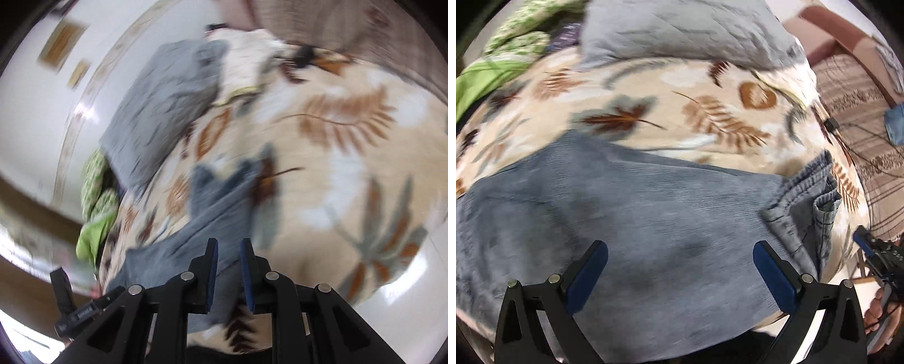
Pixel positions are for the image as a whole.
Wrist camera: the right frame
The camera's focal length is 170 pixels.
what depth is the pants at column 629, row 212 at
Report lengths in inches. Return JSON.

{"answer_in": 6.3}

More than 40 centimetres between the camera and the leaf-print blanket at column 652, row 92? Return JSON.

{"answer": false}

